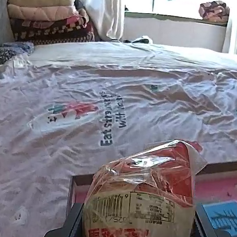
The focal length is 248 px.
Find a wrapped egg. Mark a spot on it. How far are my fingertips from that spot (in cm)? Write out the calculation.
Where the fingertips would meet: at (139, 209), depth ≈ 13.1 cm
Wrapped egg: at (140, 226), depth ≈ 8.8 cm
Forward = object depth - fingertip depth = 8.8 - 13.1 = -4.3 cm
Right of the fingertips ≈ 0.0 cm
Down from the fingertips ≈ -0.4 cm
Straight-line distance = √(forward² + right² + down²) = √((-4.3)² + 0.0² + (-0.4)²) = 4.3 cm
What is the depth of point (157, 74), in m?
0.825
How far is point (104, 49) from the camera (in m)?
1.342
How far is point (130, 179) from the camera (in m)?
0.099
